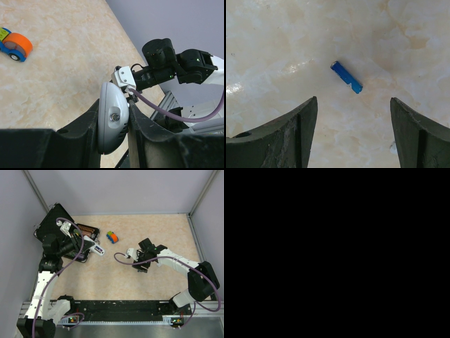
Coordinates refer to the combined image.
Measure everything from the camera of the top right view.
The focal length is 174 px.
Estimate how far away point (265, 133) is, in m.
0.074
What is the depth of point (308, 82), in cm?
19.2
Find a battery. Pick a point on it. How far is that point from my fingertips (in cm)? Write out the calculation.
Where the fingertips would meet: pixel (353, 102), depth ≈ 14.9 cm
Battery: pixel (346, 77), depth ≈ 18.9 cm
Forward = object depth - fingertip depth = 18.9 - 14.9 = 4.0 cm
Right of the fingertips ≈ -0.8 cm
Down from the fingertips ≈ -2.2 cm
Distance = sqrt(forward^2 + right^2 + down^2) = sqrt(4.0^2 + (-0.8)^2 + (-2.2)^2) = 4.6 cm
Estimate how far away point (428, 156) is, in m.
0.073
